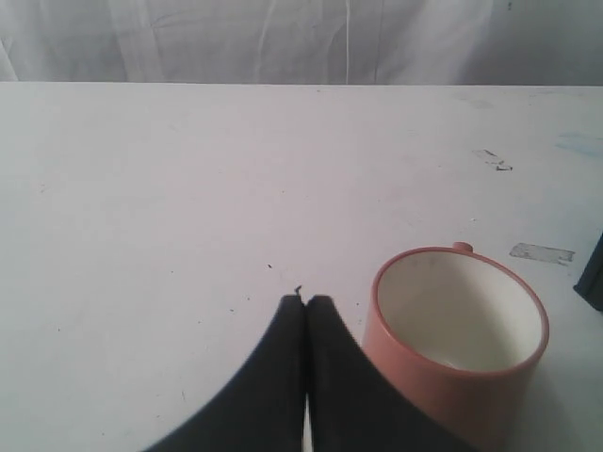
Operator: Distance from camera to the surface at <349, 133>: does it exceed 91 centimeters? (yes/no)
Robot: No.
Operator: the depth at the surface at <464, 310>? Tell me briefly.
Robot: Looks like 26.5 centimeters.
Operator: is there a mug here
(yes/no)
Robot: Yes.
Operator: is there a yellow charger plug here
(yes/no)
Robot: No.
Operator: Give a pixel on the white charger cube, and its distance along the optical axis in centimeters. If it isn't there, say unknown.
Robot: unknown
